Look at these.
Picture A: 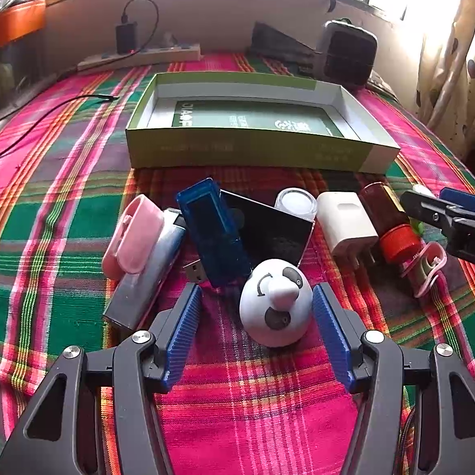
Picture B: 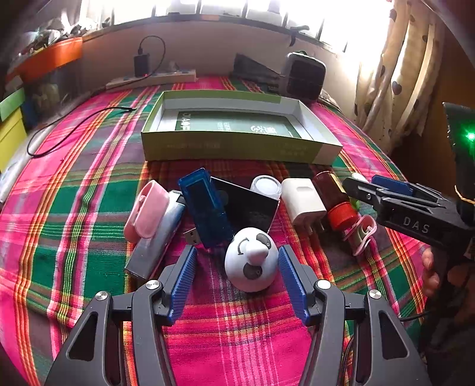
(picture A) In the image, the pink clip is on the left.
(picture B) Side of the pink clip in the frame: left.
